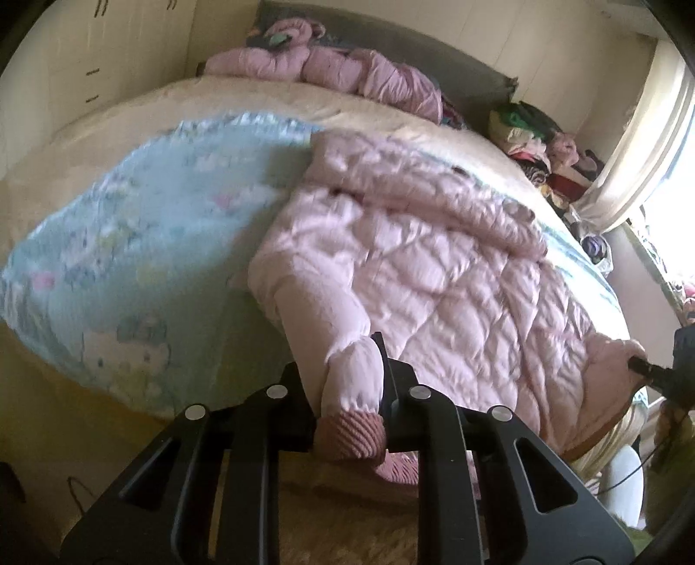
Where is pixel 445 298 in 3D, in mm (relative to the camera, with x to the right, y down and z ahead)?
(97, 21, 251)

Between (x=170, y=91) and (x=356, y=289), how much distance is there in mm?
1133

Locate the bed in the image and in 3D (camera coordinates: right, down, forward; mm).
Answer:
[216,104], at (-417, -553, 651)

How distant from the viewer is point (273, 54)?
3.416 ft

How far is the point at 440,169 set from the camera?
1.379 ft

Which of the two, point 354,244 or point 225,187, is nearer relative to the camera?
point 354,244

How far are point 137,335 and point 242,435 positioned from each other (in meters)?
0.188

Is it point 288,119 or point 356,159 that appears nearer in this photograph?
point 356,159

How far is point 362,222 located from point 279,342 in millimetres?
170

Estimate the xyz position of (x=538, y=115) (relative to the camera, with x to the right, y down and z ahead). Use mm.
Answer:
(1382, -1165, 1288)

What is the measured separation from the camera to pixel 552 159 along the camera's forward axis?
53.13 inches

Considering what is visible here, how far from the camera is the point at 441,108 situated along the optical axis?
1.163 meters

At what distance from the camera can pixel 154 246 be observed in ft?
0.735

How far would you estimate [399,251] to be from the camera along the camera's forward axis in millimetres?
284

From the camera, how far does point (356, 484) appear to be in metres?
0.159

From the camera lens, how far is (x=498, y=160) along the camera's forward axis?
3.747 ft

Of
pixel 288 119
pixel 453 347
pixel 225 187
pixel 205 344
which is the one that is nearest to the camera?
pixel 205 344

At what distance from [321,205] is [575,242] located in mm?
1004
